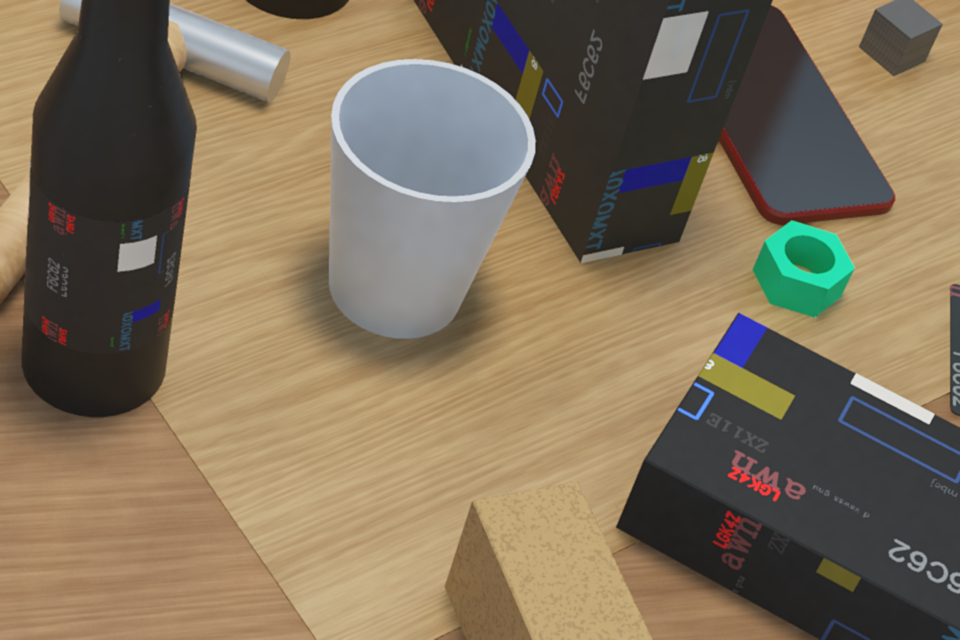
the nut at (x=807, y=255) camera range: 96.3 cm.
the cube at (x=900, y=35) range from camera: 107.0 cm.
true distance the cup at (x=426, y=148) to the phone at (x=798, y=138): 22.7 cm.
